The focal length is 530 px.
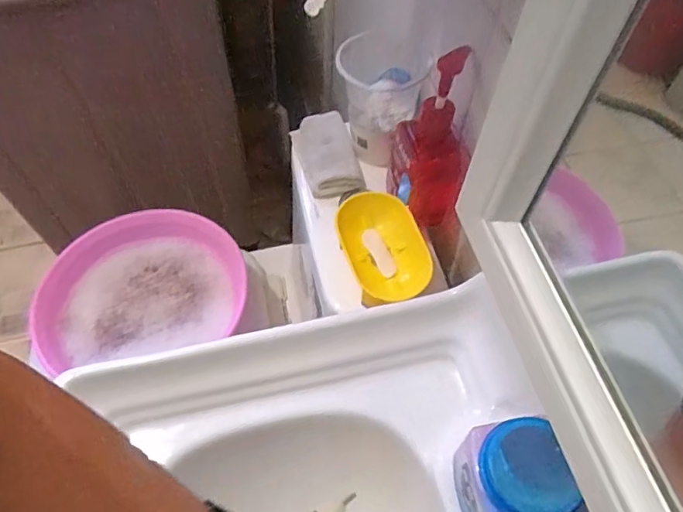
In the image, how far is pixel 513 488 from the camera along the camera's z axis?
395 millimetres

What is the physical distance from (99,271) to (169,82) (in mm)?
397

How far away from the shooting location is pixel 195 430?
1.793 feet

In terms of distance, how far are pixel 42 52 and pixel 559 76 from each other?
38.06 inches

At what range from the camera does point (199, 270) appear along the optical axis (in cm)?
92.6

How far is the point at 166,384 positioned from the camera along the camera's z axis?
0.544 meters

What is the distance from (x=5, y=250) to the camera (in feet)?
5.419

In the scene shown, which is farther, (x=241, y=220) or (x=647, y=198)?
(x=647, y=198)

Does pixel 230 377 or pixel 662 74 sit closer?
pixel 230 377

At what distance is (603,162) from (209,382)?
183.2 cm

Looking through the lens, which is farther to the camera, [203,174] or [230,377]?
[203,174]

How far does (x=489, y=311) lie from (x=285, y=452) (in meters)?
0.273

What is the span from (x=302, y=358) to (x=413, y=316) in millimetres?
130

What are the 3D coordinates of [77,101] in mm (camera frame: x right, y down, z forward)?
(-509, -298, 1016)

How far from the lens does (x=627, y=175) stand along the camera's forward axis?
1881 millimetres

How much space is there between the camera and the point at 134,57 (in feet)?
3.176

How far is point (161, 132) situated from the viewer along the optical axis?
1122mm

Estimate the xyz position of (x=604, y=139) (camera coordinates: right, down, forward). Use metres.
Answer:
(0.986, -0.437, 1.974)

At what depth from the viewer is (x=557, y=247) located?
3.314ft

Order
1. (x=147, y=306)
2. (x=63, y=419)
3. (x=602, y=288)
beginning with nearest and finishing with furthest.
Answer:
1. (x=63, y=419)
2. (x=602, y=288)
3. (x=147, y=306)

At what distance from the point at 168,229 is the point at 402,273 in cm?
48.1

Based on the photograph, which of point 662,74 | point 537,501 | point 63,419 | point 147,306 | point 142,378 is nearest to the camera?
point 63,419

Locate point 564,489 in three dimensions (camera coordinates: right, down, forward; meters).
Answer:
(0.163, 0.170, 0.383)
